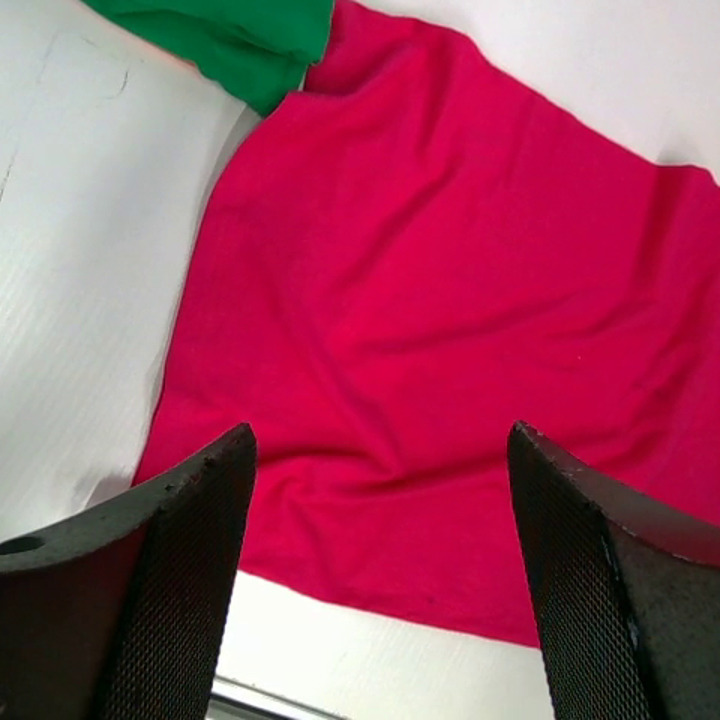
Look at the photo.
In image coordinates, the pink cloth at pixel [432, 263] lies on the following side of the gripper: right.
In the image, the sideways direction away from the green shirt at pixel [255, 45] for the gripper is right.
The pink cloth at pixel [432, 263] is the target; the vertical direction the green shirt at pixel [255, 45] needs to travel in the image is down.
